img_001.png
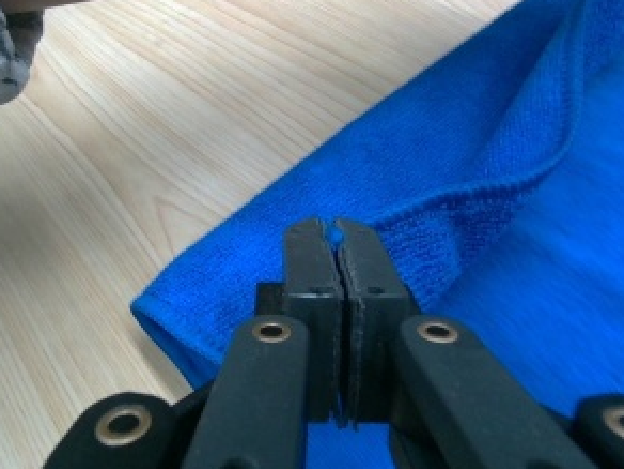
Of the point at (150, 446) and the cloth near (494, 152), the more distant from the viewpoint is the cloth near (494, 152).
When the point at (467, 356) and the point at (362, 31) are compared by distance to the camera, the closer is the point at (467, 356).
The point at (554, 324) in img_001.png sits 0.16 m from the camera.
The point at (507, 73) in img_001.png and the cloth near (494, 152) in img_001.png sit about 0.06 m from each other.
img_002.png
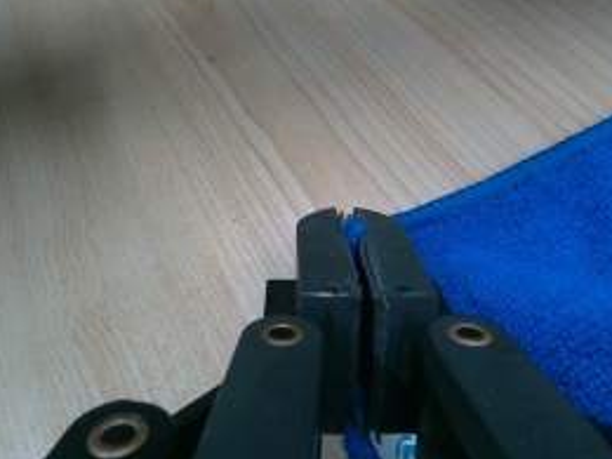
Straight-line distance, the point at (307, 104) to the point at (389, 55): 0.03 m.
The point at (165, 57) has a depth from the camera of 0.17 m.
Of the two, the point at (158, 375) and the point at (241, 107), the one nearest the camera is the point at (158, 375).
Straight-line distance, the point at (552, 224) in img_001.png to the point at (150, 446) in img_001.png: 0.17 m.
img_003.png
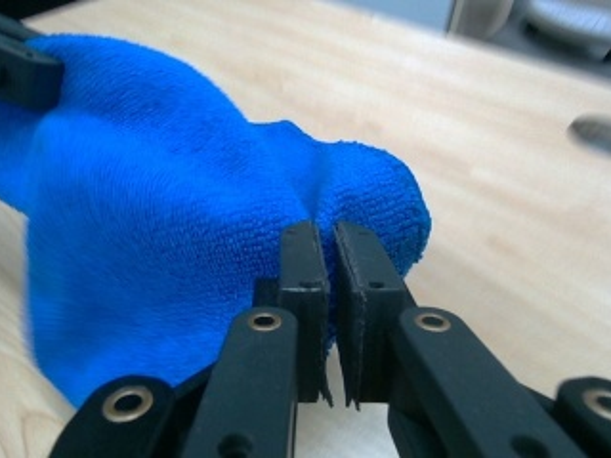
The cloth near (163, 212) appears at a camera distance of 0.11 m.
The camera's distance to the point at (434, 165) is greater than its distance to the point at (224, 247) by 0.20 m.
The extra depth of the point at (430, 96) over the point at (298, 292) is 0.29 m.
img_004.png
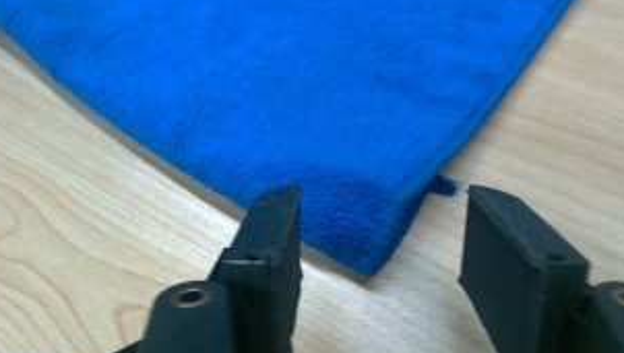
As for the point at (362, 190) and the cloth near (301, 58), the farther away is the cloth near (301, 58).
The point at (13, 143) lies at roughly 0.18 m from the camera.
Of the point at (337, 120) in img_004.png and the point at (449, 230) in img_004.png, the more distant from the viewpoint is the point at (337, 120) in img_004.png.
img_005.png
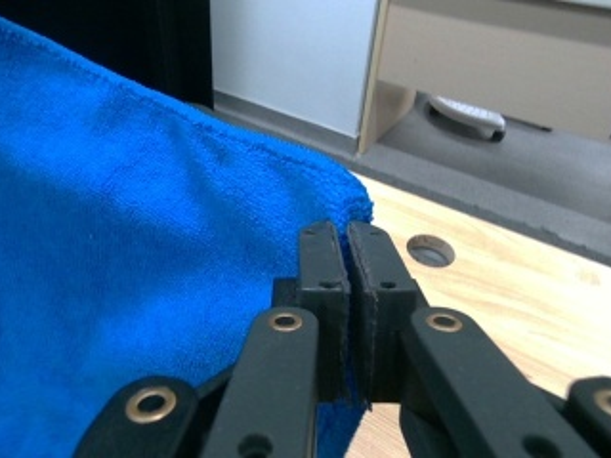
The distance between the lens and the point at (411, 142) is 1.82 m.
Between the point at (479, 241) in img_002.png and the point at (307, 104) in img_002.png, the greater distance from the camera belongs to the point at (307, 104) in img_002.png.
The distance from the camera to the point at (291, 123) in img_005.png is 1.79 m.
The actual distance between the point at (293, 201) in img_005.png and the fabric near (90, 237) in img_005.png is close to 0.09 m.
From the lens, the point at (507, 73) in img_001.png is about 0.23 m away.
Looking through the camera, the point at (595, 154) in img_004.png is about 0.14 m away.
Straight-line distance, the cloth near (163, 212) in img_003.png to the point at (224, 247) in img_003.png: 0.02 m.
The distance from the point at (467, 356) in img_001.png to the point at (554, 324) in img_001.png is 0.11 m.
